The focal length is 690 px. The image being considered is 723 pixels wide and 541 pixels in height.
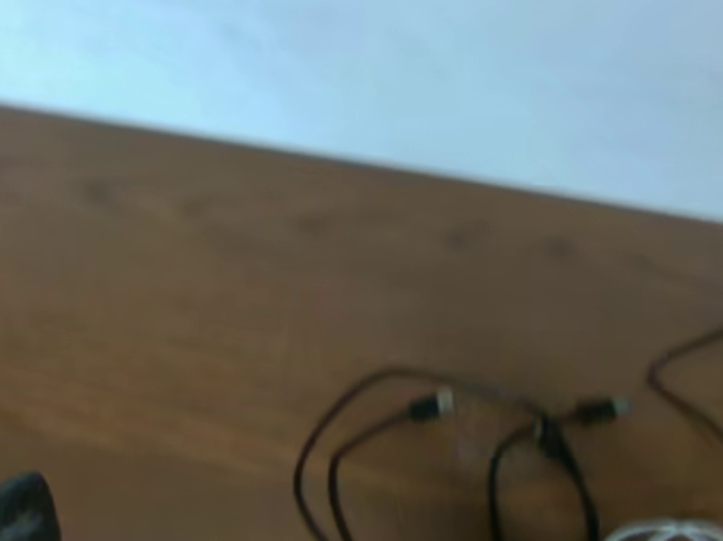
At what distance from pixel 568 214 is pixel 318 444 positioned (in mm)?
349

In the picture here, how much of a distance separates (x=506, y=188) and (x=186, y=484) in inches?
16.41

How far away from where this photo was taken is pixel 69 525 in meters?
0.425

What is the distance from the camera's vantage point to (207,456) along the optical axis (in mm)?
464

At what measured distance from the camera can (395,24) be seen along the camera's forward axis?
1.941ft

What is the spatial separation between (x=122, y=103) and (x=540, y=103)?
0.402m

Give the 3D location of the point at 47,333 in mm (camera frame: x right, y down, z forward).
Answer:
(-235, 48, 527)

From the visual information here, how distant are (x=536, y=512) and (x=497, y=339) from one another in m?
0.147

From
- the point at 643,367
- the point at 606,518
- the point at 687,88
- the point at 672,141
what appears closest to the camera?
the point at 606,518

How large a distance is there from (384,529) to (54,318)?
0.980 ft

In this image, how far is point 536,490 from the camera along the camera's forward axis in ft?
1.507

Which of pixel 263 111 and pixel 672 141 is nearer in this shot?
pixel 672 141

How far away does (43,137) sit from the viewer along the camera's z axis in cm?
69.3

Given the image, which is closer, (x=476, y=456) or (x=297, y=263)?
(x=476, y=456)

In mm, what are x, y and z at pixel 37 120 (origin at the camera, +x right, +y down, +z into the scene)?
(-325, -151, 712)

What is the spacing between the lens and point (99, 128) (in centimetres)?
70.8

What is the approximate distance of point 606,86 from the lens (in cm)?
59.8

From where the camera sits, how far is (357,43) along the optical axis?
60.8 cm

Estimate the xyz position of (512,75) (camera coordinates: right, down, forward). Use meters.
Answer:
(0.133, -0.170, 0.604)

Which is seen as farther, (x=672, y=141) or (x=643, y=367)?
(x=672, y=141)

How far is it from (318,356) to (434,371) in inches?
3.49

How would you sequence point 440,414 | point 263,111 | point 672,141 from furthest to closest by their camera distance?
point 263,111, point 672,141, point 440,414

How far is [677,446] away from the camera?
491mm
